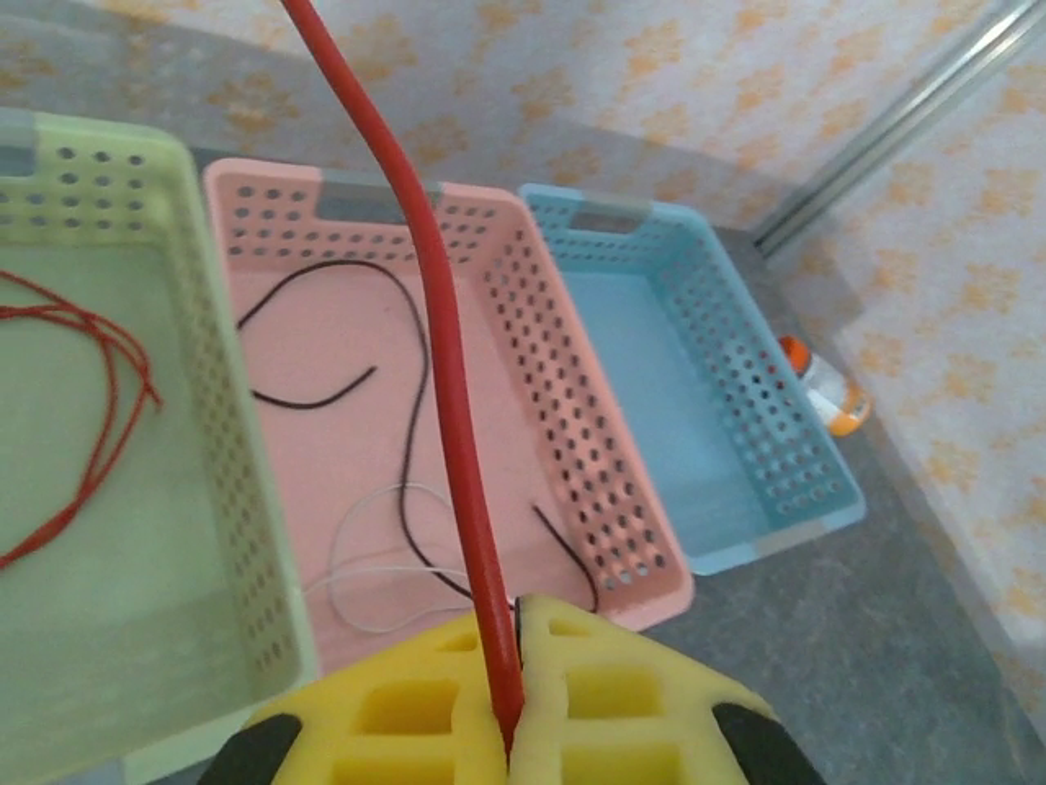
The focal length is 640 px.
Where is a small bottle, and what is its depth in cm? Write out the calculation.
Location: (837, 396)
Endpoints: (781, 338), (860, 425)
Size in pixels = √((860 - 781)² + (425 - 338)²) = 118 px
Actual size ≈ 11.3 cm
Distance from the camera = focal length × actual size / size in pixels = 640 × 11.3 / 118 = 61.3 cm
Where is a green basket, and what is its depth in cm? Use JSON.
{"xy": [157, 620], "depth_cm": 29.2}
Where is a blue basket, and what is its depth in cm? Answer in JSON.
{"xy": [754, 481], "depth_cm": 54.5}
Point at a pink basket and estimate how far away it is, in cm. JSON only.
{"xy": [558, 450], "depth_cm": 43.7}
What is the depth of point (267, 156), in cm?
48.0
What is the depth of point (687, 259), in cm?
58.9
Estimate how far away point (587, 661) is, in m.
0.07
